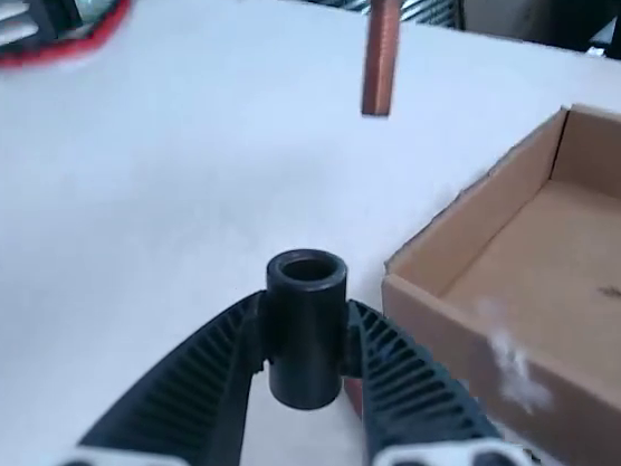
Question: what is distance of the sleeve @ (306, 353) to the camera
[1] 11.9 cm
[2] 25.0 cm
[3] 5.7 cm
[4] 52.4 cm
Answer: [1]

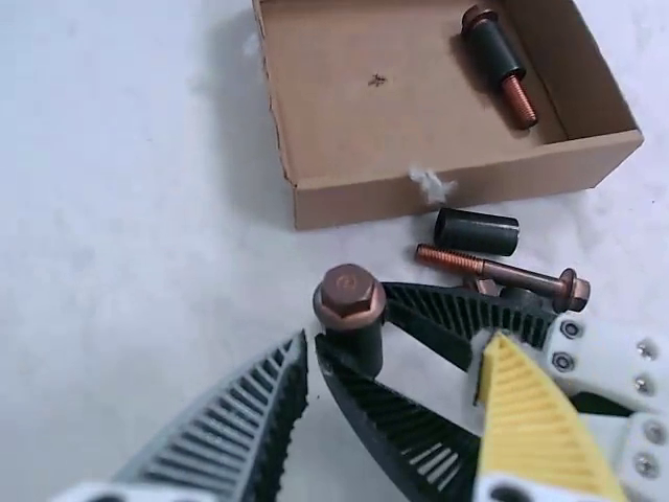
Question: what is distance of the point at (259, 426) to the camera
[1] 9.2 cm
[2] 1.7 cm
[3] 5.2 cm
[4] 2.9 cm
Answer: [1]

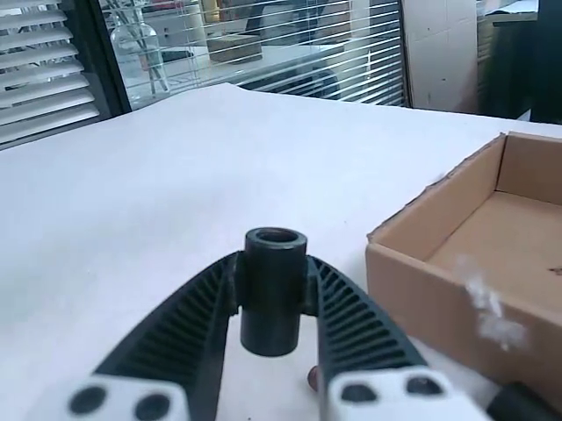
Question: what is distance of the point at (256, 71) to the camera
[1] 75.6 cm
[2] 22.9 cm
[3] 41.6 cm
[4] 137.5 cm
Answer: [1]

